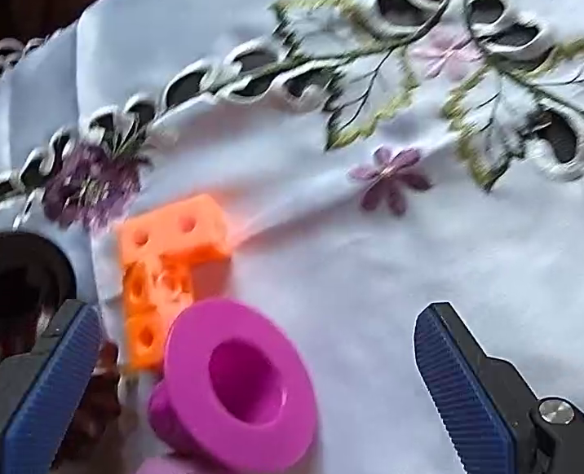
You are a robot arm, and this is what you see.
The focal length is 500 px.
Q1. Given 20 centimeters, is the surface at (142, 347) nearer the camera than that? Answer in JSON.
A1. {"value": true}

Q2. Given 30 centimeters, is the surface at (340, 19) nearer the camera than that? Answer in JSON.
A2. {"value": true}

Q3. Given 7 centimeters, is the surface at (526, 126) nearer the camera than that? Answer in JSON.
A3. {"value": false}

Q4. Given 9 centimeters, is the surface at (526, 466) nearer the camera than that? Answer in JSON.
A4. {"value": true}

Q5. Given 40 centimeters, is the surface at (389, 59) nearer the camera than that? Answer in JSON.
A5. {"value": true}

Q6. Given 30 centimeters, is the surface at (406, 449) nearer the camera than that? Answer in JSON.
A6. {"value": true}

